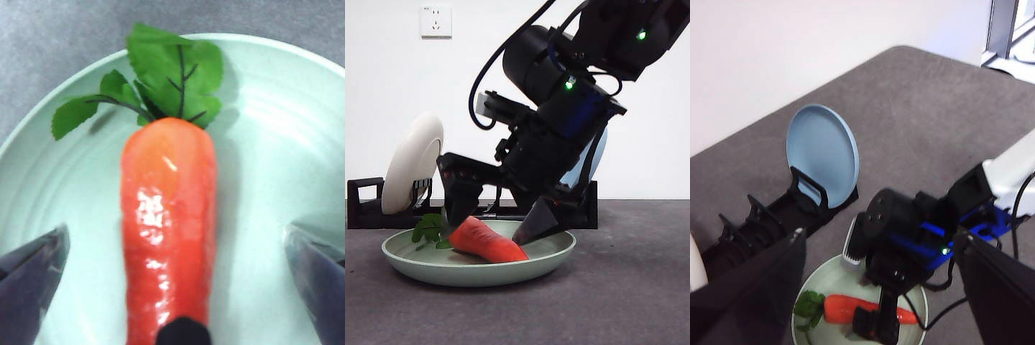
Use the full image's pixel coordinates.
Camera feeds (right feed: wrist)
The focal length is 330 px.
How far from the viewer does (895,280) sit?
0.397 m

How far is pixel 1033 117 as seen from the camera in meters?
0.797

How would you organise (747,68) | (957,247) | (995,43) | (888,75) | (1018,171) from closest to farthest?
(957,247), (1018,171), (747,68), (888,75), (995,43)

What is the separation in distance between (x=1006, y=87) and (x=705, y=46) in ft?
2.550

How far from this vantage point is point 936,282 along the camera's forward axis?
0.527 meters

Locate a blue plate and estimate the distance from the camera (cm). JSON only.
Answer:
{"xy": [821, 155], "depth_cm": 65.1}

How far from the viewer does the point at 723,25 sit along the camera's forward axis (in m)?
0.767

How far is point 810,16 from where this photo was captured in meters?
0.913

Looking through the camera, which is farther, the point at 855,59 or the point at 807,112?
the point at 855,59

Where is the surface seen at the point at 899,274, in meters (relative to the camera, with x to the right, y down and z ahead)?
(0.045, 0.123, 0.394)

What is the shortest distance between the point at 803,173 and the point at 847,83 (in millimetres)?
458

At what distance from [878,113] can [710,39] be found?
1.413 ft

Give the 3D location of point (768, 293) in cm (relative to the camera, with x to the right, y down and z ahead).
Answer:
(-2.7, 3.5, 9.7)

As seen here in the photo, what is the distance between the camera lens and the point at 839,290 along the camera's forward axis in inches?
21.05

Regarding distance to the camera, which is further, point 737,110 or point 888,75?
point 888,75

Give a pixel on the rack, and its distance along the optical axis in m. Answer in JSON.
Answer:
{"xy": [753, 231], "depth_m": 0.632}

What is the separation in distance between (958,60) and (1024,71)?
5.739 feet

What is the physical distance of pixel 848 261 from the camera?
1.489 feet

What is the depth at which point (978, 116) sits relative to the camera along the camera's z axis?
827 millimetres
